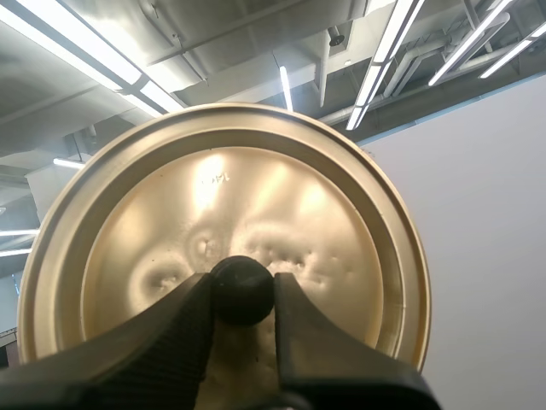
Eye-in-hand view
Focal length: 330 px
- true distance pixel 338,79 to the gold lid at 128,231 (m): 5.14
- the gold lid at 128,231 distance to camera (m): 0.14
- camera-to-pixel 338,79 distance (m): 4.85
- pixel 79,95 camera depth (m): 2.24
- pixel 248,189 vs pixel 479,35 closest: pixel 248,189
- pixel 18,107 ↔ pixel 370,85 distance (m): 3.21
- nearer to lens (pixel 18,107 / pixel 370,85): pixel 18,107
